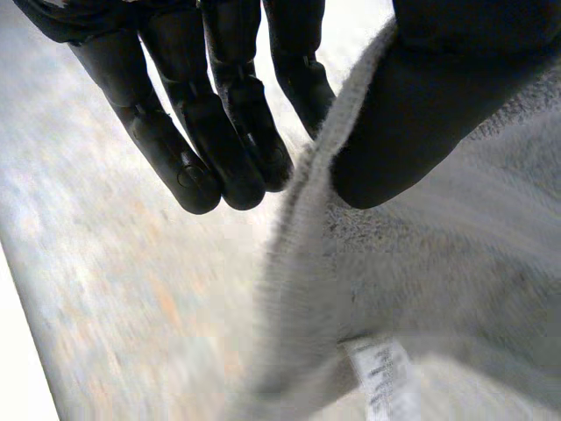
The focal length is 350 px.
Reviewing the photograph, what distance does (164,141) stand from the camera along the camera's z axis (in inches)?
4.62

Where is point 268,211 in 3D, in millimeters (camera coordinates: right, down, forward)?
(-22, -3, 604)

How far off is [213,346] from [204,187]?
471mm

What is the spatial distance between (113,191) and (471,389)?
2.247 feet

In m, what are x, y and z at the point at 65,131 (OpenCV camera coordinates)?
(-0.471, -0.180, 0.745)

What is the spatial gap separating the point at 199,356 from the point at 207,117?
19.28 inches

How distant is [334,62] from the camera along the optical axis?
2.004 ft

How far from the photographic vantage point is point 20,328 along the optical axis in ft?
1.901

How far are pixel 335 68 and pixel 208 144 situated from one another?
0.550 m

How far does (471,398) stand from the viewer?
0.470m

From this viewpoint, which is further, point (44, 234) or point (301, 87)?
point (44, 234)

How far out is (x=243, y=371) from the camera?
20.17 inches

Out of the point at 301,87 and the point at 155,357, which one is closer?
the point at 301,87

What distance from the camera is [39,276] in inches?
24.53

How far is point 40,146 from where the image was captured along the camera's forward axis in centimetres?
74.0

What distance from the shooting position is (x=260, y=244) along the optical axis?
58.3 cm

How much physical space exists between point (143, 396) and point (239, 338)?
16.9 cm

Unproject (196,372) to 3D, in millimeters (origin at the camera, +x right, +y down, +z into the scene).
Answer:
(-129, 242, 521)

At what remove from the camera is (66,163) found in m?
0.712

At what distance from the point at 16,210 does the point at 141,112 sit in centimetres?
75.6

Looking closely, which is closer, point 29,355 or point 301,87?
point 301,87
